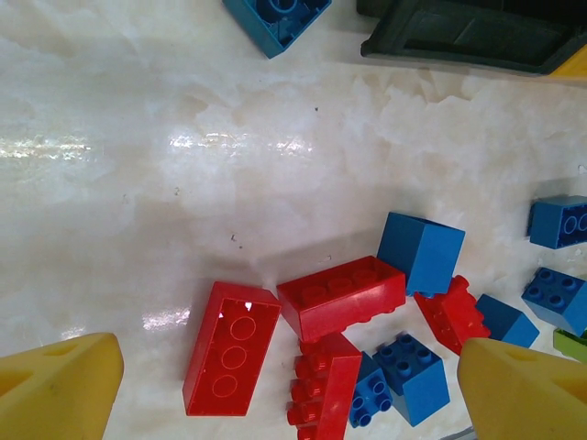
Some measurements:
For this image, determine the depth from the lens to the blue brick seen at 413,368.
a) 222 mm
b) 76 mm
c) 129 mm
a
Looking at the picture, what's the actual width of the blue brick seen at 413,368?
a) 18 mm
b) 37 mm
b
